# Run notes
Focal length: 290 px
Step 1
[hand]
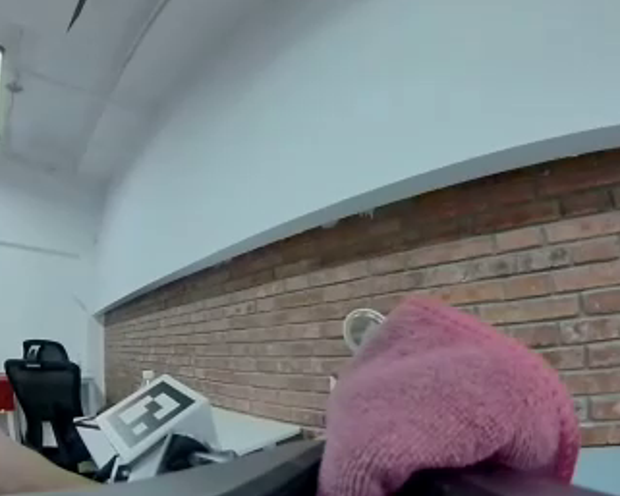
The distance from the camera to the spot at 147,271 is 176.9 cm.
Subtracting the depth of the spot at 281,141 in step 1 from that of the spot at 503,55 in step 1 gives -49.4 cm.
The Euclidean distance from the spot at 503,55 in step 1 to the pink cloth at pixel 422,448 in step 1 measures 88.0 cm.
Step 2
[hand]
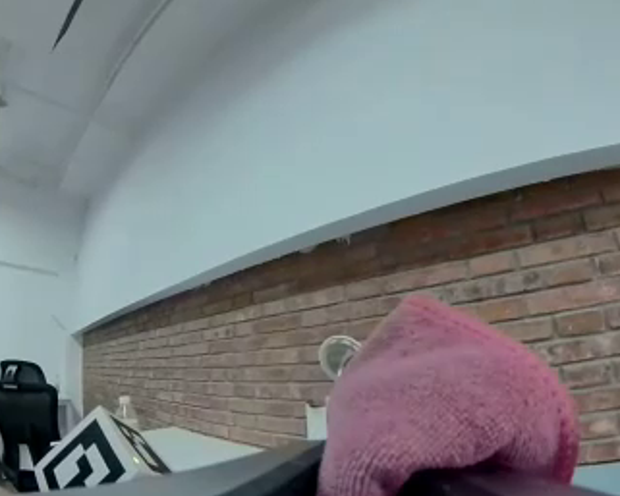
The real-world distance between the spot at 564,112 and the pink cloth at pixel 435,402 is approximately 75.4 cm.
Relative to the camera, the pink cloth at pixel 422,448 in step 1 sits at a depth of 5.9 cm.
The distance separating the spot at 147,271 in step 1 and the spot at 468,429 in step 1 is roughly 201.5 cm.
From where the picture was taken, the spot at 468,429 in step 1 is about 5.9 cm away.
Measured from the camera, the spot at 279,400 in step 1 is 98.0 cm away.
